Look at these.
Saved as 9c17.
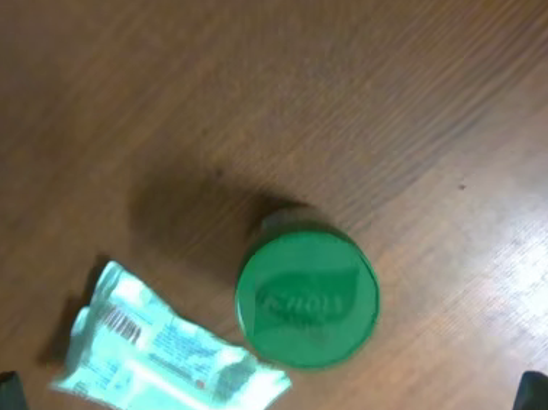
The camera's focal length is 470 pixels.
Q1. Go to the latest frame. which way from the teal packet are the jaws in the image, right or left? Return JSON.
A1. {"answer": "right"}

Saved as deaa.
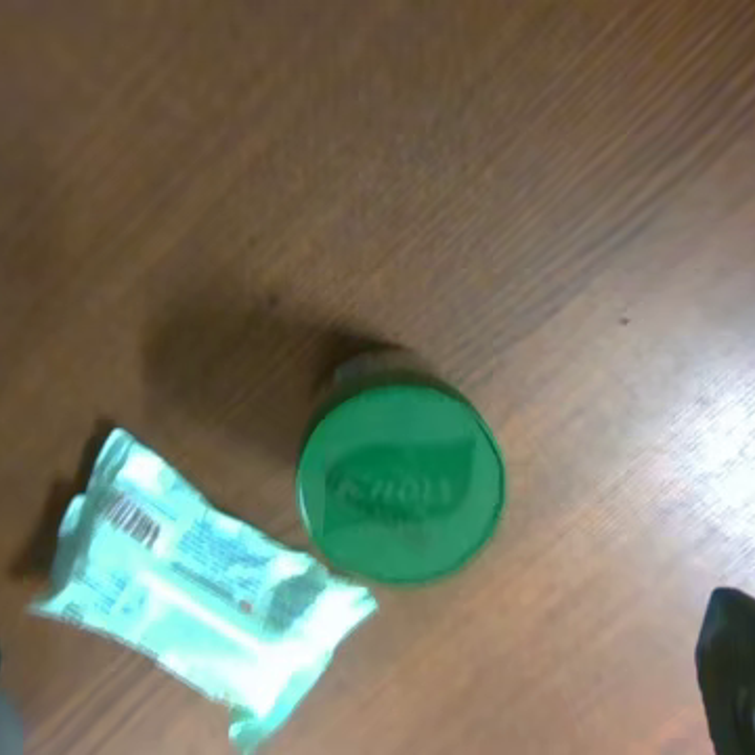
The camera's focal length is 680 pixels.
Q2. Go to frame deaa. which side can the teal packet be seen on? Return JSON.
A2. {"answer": "left"}

